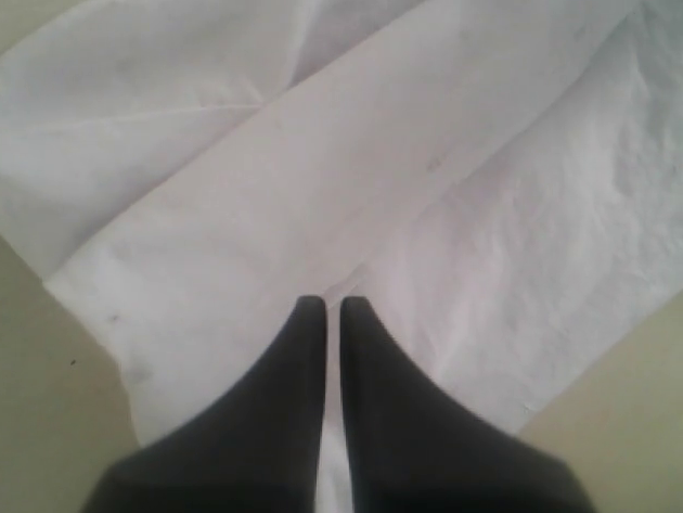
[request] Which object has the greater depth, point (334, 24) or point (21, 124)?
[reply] point (334, 24)
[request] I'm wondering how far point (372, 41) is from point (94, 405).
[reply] about 19.0 centimetres
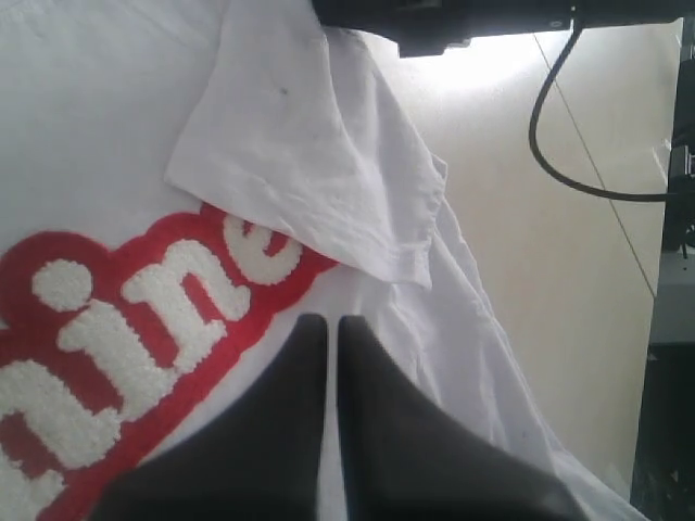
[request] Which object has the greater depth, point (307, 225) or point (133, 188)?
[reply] point (307, 225)
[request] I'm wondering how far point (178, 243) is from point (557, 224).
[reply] about 40.6 centimetres
